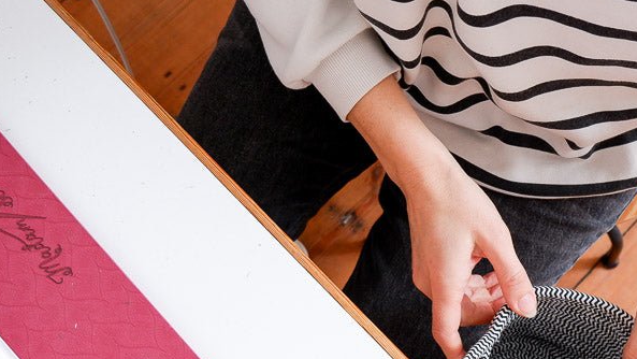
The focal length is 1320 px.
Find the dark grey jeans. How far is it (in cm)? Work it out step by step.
Pixel: (332, 155)
Endpoints: (190, 94), (554, 281)
Size in pixels = sqrt((554 - 190)^2 + (281 - 94)^2) = 409 px
Physical size: about 39.4 cm
Depth = focal length * physical size / size in pixels = 1320 * 39.4 / 409 = 127.2 cm
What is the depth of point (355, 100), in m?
1.125
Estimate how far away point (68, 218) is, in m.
1.029
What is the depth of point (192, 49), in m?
1.806
